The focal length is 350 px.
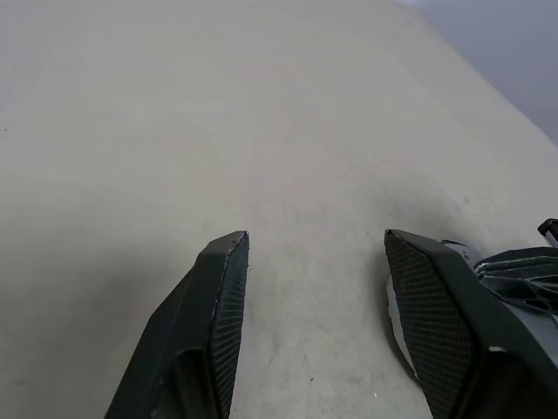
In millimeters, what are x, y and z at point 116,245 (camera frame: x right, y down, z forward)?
(-64, 14, 136)

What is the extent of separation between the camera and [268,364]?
0.136 metres

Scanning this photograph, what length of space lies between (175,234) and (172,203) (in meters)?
0.017

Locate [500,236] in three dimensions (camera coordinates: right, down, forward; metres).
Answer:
(0.167, 0.019, 0.256)

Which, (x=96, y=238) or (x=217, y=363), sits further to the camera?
(x=96, y=238)

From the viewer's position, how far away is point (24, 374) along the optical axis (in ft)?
0.317

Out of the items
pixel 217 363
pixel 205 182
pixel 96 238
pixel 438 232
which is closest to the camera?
pixel 217 363

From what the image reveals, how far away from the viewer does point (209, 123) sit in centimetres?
20.8

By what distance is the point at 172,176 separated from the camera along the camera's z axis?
0.172 m

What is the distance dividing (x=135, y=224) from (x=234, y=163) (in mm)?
70

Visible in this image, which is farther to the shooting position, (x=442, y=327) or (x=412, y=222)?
(x=412, y=222)

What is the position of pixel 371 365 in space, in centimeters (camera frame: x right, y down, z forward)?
(4.1, 6.8, 15.2)

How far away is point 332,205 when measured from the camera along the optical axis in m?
0.210

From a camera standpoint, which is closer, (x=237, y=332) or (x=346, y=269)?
(x=237, y=332)

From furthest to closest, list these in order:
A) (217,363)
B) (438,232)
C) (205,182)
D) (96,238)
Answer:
(438,232), (205,182), (96,238), (217,363)

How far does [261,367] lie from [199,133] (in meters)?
0.131

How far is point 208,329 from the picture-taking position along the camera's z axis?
61 mm

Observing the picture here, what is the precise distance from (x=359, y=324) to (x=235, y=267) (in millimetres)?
101

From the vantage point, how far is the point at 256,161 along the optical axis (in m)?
0.206

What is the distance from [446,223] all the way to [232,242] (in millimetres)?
200

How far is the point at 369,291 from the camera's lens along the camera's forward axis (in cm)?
17.9

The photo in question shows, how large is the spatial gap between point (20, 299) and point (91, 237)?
31mm

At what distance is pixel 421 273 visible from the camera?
7.8cm
